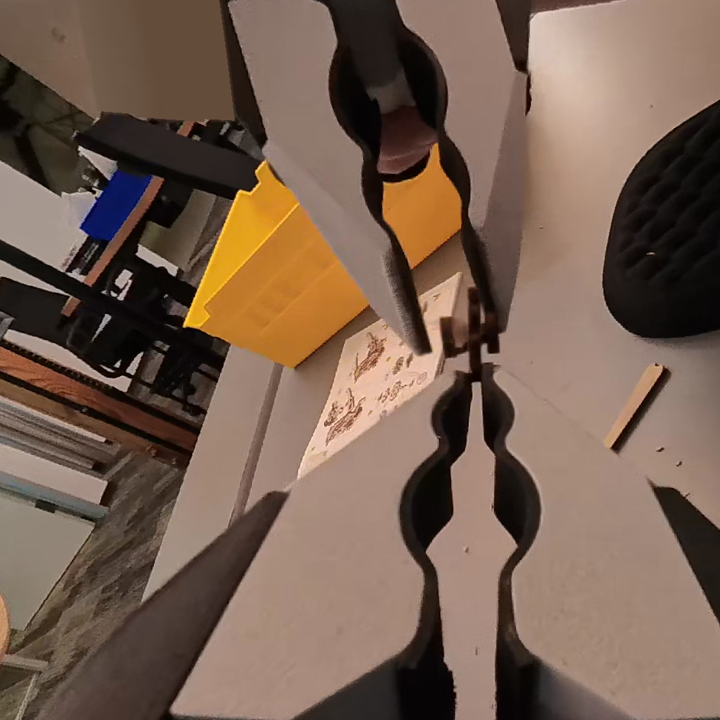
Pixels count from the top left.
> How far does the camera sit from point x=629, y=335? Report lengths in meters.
0.277 meters
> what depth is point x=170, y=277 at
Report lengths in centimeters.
269.2 centimeters
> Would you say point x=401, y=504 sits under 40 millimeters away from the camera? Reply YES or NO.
NO
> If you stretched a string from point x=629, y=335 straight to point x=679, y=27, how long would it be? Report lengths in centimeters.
23.6 centimeters
